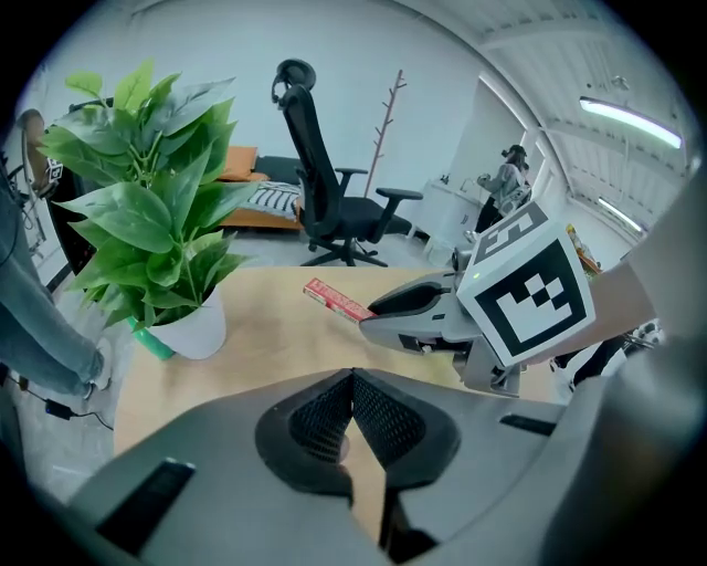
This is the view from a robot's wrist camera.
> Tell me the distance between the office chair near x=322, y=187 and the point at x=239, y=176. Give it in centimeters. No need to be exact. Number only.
106
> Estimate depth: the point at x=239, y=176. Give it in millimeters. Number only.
1119
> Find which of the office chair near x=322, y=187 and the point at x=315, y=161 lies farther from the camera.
office chair near x=322, y=187
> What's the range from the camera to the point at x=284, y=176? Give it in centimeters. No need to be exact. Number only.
135
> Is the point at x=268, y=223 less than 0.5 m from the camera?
No
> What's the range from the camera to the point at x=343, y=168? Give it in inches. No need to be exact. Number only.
40
